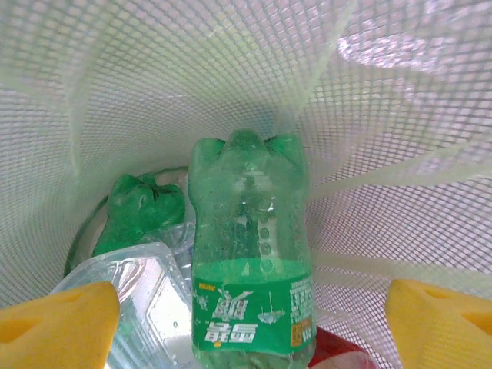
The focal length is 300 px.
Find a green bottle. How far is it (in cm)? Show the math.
Pixel: (248, 182)
Edges: (194, 251), (308, 248)
Apparent size = sqrt((308 - 194)^2 + (251 - 248)^2) = 114 px
Real size: about 5.6 cm
Distance = focal length * real size / apparent size = 300 * 5.6 / 114 = 14.7 cm
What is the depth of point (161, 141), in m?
0.174
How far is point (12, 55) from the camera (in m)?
0.069
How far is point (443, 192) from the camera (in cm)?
12.0
